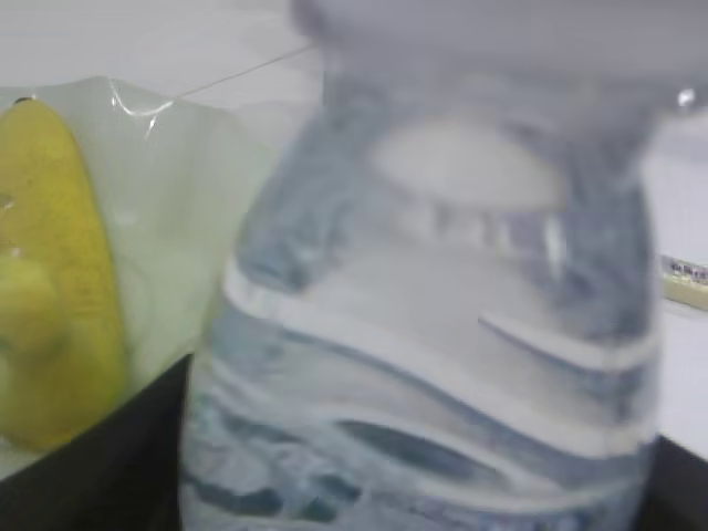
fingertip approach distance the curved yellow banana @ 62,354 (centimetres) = 1.9
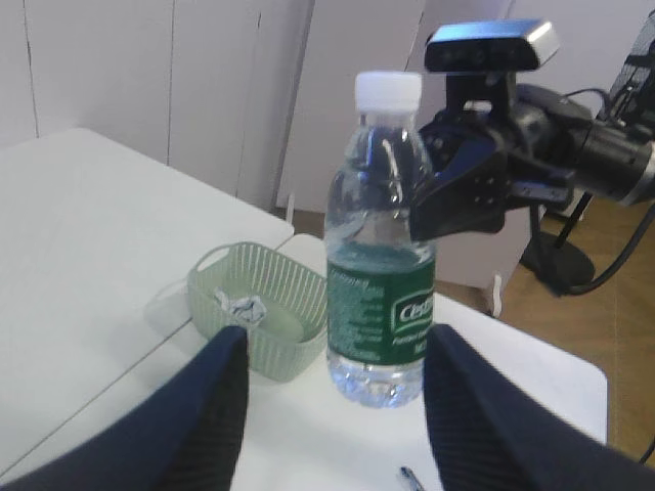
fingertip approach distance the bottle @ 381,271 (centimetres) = 15.0
